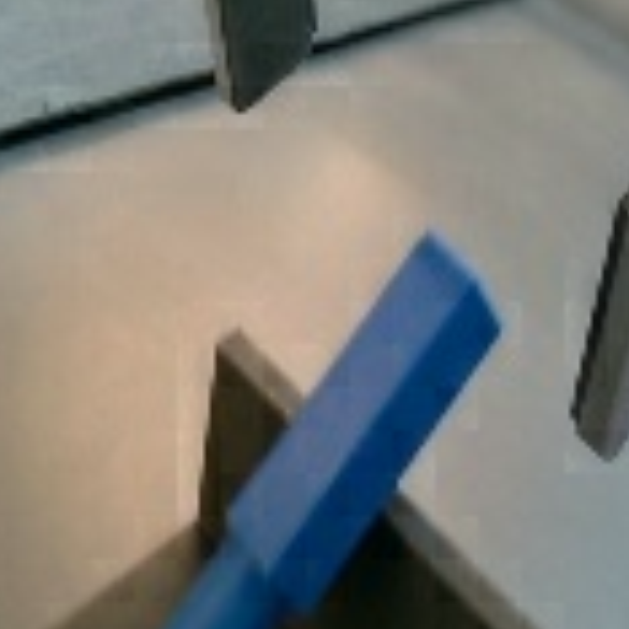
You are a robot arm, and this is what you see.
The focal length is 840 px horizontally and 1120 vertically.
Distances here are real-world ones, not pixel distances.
Calculate the distance from pixel (314, 561) to pixel (83, 233). 17 cm
Out of pixel (314, 561) and pixel (61, 577), which is closer in? Pixel (314, 561)
How far back from the lens is pixel (83, 233)? 29 cm
Say which is nearer to the lens: pixel (529, 330) or pixel (443, 201). Pixel (529, 330)
How much distance lies between pixel (443, 201) and pixel (126, 292), point to point? 14 cm
